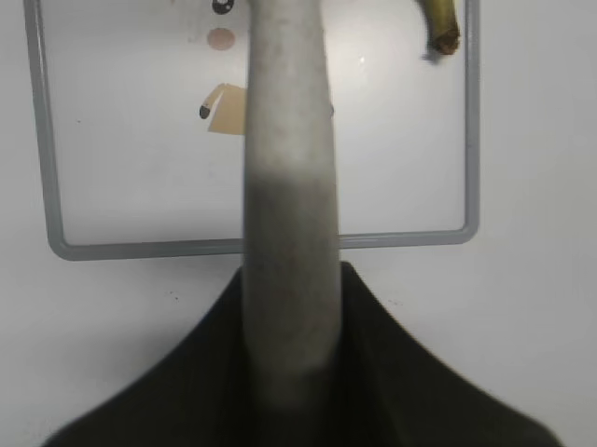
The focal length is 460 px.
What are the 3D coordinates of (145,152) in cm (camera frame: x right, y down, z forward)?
(-7.9, -2.8, 23.4)

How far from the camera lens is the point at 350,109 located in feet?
0.78

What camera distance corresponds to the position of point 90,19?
0.741 ft

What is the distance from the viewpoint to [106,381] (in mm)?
254

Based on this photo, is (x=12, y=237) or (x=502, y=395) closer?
(x=12, y=237)

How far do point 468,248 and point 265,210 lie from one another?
0.20 metres

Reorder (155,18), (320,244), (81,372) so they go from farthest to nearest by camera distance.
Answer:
(81,372), (155,18), (320,244)

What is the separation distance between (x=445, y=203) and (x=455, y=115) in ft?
0.15

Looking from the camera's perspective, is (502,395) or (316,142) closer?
(316,142)

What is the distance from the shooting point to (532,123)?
247 mm

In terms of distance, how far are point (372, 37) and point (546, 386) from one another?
219 millimetres

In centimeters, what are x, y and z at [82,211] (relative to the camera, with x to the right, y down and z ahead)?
(-11.1, 0.3, 23.6)

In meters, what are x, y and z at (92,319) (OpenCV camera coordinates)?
(-0.112, 0.061, 0.249)

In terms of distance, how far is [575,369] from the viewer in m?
0.27

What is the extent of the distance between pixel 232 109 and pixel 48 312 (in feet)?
0.48

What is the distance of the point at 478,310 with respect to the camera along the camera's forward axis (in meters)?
0.26

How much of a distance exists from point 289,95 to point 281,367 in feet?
0.17

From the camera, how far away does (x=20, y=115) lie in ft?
0.76

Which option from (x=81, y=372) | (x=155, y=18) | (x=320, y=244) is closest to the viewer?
(x=320, y=244)

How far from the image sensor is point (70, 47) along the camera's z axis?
0.23 meters

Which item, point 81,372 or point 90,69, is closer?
point 90,69

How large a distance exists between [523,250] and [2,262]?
0.28 m

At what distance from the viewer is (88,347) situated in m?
0.25
